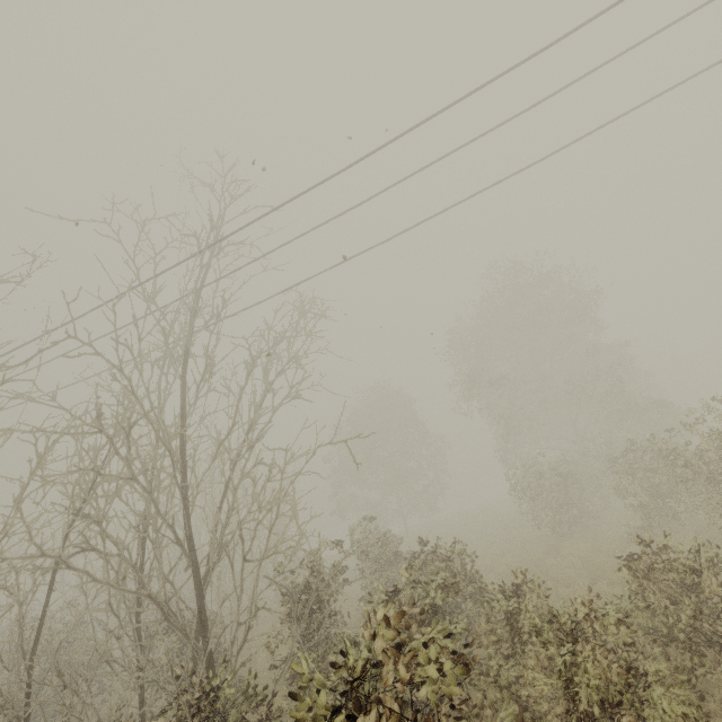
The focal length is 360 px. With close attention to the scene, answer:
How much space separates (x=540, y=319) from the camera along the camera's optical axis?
81.6ft

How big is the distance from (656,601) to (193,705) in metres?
7.28

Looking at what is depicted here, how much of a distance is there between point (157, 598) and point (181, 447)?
2.85 m

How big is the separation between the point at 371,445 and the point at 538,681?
1153 inches

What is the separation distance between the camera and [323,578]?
369 inches

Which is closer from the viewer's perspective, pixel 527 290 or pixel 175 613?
pixel 175 613

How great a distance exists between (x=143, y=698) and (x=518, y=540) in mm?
17454

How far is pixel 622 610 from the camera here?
20.7ft

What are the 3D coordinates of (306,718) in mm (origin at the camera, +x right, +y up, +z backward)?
(-444, -2900, -2932)

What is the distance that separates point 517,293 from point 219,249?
2169 centimetres

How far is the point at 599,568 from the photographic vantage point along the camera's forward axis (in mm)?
11664

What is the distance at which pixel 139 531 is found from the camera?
23.9ft

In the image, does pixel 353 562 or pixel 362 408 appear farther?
pixel 362 408

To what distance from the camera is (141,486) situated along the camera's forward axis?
6980 mm

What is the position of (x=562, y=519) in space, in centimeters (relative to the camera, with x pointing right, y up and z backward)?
(1049, -825, -1880)

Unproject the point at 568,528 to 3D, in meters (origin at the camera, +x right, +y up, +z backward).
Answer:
(9.77, -7.90, -17.03)

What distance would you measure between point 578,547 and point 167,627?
15.6 metres

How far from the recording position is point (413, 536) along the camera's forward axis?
32.5 meters

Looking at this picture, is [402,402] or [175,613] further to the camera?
[402,402]

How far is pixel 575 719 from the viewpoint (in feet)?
13.8

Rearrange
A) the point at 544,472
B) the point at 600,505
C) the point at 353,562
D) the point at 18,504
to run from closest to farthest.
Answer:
the point at 18,504 → the point at 544,472 → the point at 600,505 → the point at 353,562

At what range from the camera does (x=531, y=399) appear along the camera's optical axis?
104 ft

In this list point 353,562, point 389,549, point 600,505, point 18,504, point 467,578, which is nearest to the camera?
point 18,504
